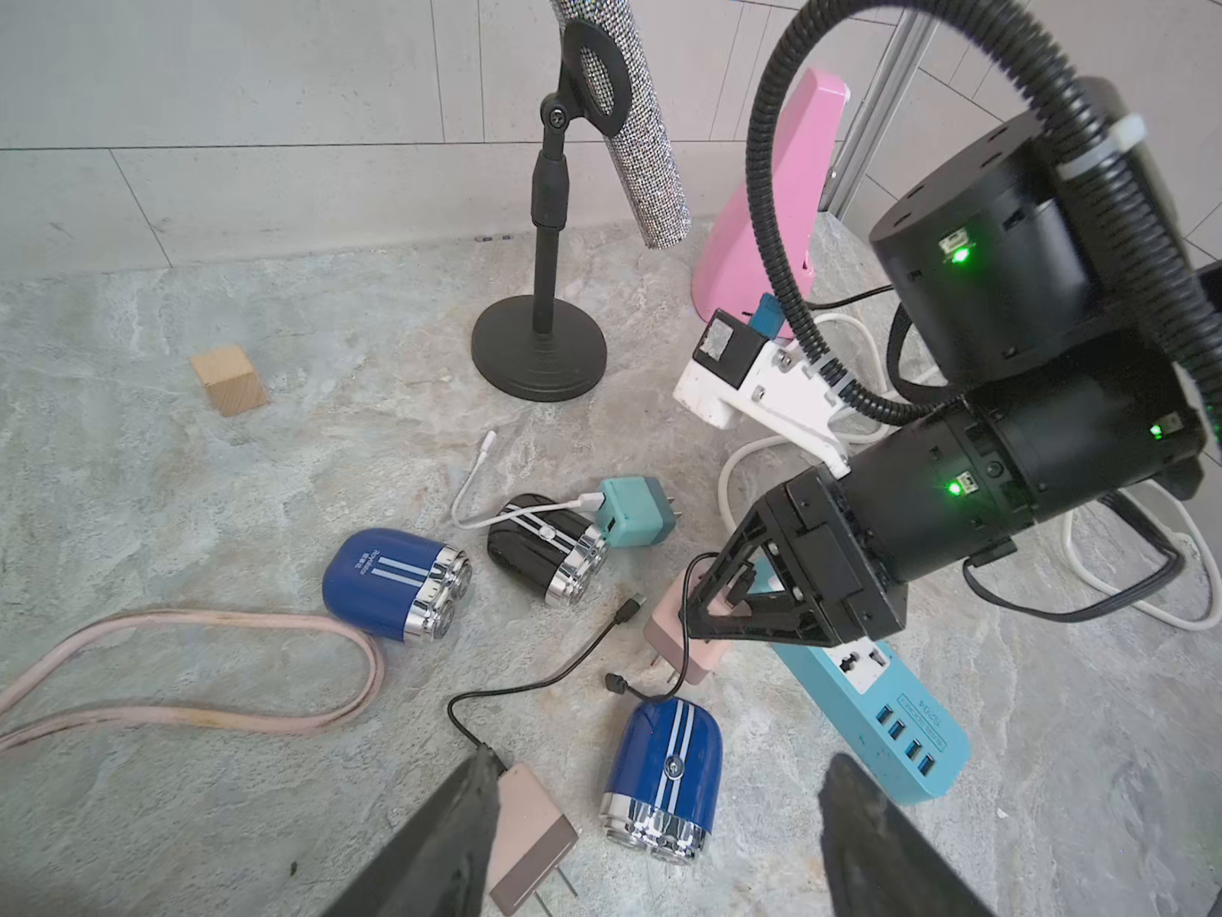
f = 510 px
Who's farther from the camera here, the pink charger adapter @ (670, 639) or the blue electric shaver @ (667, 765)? The pink charger adapter is deeper.
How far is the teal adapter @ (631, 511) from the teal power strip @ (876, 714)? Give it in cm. Estimated: 19.1 cm.
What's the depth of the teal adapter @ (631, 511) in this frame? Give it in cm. 34.3 cm from the camera.
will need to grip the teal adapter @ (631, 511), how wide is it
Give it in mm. Somewhere near 55 mm.
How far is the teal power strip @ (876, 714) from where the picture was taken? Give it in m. Around 0.309 m.
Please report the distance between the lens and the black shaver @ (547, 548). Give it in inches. Approximately 12.5 in.
